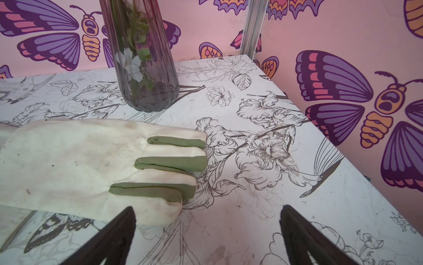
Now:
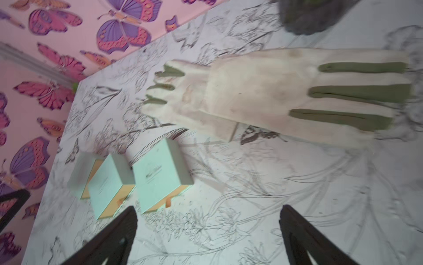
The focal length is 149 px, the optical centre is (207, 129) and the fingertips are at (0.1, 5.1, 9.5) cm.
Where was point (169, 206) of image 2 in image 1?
out of view
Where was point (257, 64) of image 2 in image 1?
[88, 131]
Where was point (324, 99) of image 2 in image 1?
[146, 170]
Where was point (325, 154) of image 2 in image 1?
[143, 239]
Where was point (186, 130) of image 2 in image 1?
out of view
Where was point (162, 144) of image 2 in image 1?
out of view
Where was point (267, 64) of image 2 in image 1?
[99, 132]
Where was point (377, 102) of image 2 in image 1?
[185, 171]
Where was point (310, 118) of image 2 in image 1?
[128, 194]
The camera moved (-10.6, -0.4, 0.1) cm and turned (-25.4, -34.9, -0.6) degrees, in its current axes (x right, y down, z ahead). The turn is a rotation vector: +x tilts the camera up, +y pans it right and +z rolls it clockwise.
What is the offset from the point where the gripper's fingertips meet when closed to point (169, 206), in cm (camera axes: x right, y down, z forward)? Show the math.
Same point in image 1: out of view, so can't triangulate
Estimated depth ≈ 24.6 cm
Right of the camera ≈ -6.4 cm
Down from the camera ≈ 11.8 cm
From the fingertips = (right, down, depth) − fingertips = (-6.4, 11.8, 24.6) − (0.1, 5.1, 9.5) = (-6.5, 6.7, 15.1) cm
Between the fingers? no
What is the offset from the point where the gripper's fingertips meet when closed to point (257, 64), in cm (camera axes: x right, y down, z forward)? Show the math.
Same point in image 1: (88, 131)
Lens distortion: small
Corrected for the turn = (88, 131) rotated by (25.4, 34.9, 0.6) degrees = (194, 66)
Shift in x = 194 − 257 = -63 px
Pixels from centre = 194 − 207 = -13 px
Depth = (focal length × move right − pixels from centre × move ahead) ÷ shift = (149 × (-10.6) − (-13) × 0.1) ÷ (-63) = (-1579.4 − (-1.3)) ÷ (-63) = -1578.1 ÷ (-63) = 25.0 cm
Right of the camera ≈ 8.5 cm
Down from the camera ≈ -10.2 cm
From the fingertips = (right, down, depth) − fingertips = (8.5, -10.2, 25.0) − (0.1, 5.1, 9.5) = (8.4, -15.3, 15.5) cm
Between the fingers? no
